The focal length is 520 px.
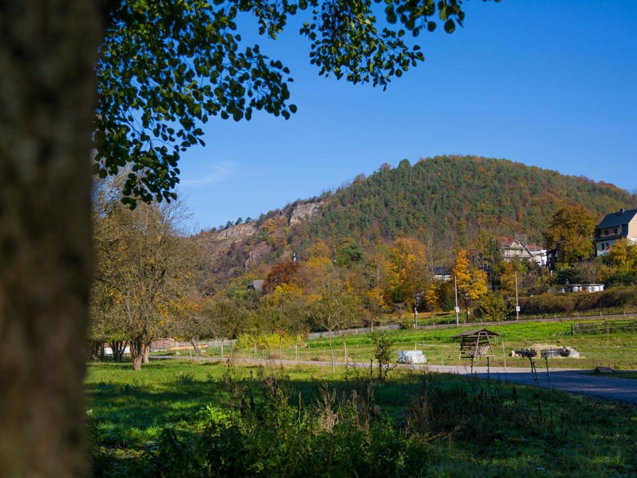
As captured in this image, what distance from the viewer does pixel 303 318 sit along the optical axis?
49.6m

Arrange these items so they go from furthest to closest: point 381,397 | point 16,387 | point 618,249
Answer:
point 618,249
point 381,397
point 16,387

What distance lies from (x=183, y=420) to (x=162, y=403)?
8.59 ft

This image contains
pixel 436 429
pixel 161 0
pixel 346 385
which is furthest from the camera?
pixel 346 385

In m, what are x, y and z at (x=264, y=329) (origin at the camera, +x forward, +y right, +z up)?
(38.95, -4.01, -6.75)

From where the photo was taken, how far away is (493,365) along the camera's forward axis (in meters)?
26.3

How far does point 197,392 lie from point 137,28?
10.0 metres

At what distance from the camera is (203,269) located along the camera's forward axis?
96.7 feet

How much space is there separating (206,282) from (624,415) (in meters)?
23.3

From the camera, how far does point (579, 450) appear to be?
701cm

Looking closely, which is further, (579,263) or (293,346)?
(579,263)

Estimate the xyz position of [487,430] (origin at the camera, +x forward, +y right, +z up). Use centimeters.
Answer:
(781, 253, -288)

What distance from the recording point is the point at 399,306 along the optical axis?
71.4 metres

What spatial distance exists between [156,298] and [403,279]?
166ft

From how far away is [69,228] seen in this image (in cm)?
84

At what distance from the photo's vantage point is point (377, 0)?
545 cm

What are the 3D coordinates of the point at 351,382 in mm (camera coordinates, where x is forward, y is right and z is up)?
(10907, 684, -2992)

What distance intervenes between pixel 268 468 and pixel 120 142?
12.5 ft

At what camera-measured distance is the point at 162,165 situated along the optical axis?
248 inches

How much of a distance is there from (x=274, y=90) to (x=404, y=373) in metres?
13.8

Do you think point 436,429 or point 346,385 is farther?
point 346,385

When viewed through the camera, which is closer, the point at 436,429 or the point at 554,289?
the point at 436,429

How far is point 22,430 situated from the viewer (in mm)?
758
